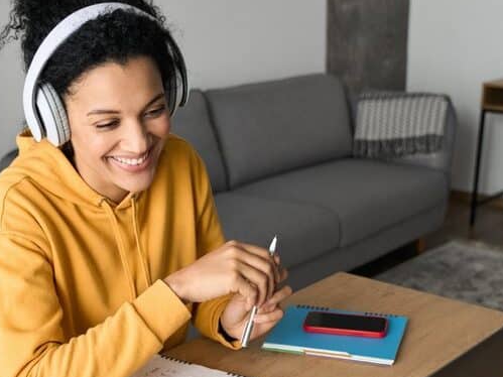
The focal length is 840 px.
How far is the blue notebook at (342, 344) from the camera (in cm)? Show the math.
Endpoints: (276, 324), (402, 342)
True size ≈ 19.9 cm
Size in the image = √((402 − 276)² + (342 − 324)²) = 127 px
Depth = focal length × true size ÷ size in the image = 840 × 19.9 ÷ 127 = 131.6 cm
